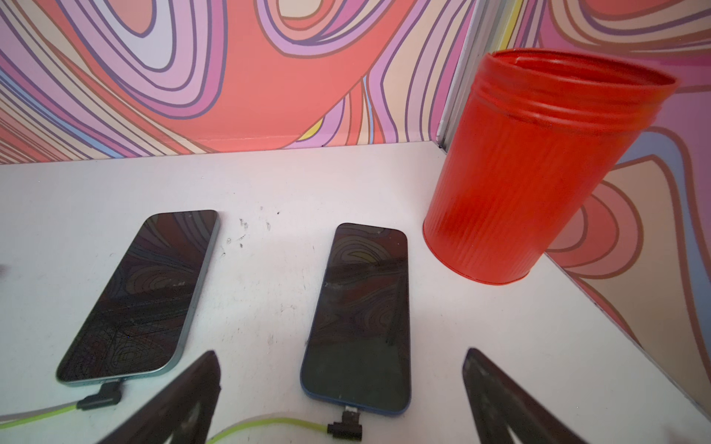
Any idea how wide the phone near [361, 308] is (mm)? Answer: 72 mm
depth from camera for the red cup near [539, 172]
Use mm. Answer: 161 mm
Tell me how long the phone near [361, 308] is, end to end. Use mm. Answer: 149 mm
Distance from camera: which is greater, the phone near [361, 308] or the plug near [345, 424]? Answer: the phone
